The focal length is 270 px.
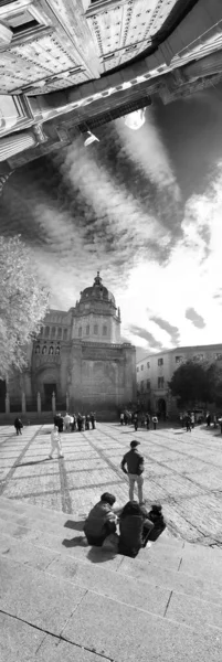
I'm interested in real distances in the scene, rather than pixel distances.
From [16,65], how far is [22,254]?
8902mm

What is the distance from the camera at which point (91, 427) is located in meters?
22.6

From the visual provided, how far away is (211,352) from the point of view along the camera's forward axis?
143 ft

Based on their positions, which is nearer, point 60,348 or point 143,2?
point 143,2

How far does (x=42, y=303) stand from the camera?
1328 centimetres

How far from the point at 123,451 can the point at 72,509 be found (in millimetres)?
6362

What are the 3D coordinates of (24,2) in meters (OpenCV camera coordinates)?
(-0.79, -3.02, 2.46)

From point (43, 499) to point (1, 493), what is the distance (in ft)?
3.20

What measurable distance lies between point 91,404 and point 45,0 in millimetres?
33923

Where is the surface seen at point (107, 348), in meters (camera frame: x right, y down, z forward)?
(-0.46, 2.37, 37.12)

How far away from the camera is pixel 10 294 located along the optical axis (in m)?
11.4

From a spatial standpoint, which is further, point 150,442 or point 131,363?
point 131,363

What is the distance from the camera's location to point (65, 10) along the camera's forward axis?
2.82 metres

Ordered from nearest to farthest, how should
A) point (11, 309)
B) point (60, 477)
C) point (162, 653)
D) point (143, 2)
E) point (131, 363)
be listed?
1. point (162, 653)
2. point (143, 2)
3. point (60, 477)
4. point (11, 309)
5. point (131, 363)

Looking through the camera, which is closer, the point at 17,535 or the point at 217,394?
the point at 17,535

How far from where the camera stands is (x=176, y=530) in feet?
14.0

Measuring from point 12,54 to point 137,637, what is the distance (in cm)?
557

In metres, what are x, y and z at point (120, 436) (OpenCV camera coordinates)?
(0.61, 6.49, 16.50)

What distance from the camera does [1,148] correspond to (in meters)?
5.27

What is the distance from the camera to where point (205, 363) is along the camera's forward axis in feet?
112

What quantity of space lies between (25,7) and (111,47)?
6.08 feet

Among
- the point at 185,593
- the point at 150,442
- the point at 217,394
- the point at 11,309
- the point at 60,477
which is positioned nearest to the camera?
the point at 185,593

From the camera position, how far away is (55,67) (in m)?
3.72
